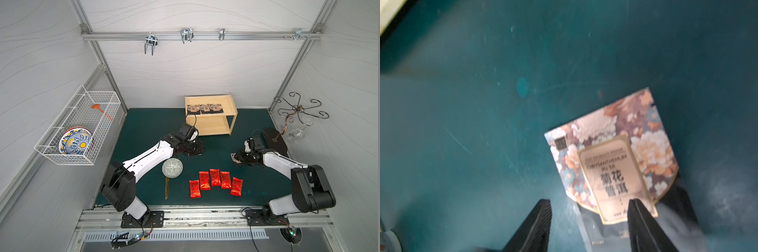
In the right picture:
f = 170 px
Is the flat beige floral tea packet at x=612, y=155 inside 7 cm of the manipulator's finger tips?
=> Yes.
